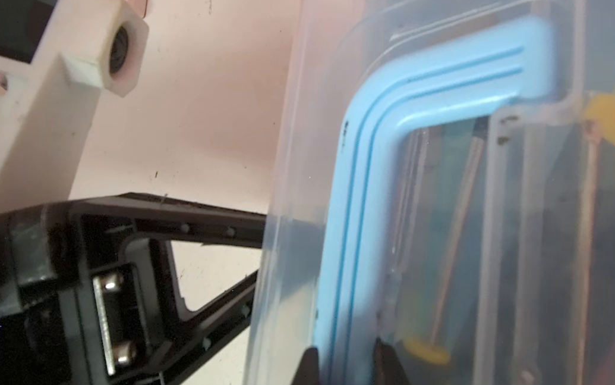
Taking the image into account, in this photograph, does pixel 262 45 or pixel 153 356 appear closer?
pixel 153 356

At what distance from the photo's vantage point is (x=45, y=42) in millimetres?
140

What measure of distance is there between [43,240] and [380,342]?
9.5 cm

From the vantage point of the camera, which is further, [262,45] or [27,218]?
[262,45]

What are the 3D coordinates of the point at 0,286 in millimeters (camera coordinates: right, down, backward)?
(-82, 23, -120)

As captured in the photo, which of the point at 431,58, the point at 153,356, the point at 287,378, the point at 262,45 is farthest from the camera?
the point at 262,45

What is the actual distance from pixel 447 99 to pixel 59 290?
120 millimetres

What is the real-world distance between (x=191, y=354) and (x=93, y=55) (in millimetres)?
100

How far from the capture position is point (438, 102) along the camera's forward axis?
9.4cm

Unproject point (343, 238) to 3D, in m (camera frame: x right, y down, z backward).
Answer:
(0.010, 0.010, -0.103)

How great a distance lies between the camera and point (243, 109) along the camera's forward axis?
1.089 feet

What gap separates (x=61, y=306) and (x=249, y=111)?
0.722 feet

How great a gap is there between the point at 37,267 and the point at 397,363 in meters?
0.10

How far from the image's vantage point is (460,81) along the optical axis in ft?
0.29

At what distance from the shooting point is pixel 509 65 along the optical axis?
0.08m

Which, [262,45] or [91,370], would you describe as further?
[262,45]

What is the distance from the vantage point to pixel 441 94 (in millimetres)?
93

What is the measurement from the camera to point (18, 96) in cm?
14.1

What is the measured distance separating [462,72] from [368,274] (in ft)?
0.17

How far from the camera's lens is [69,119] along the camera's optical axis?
0.16 m

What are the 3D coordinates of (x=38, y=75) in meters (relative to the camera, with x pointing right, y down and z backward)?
(-0.089, -0.038, -0.139)

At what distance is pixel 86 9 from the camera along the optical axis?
141mm

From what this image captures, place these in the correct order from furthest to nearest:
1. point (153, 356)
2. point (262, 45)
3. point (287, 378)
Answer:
point (262, 45)
point (153, 356)
point (287, 378)
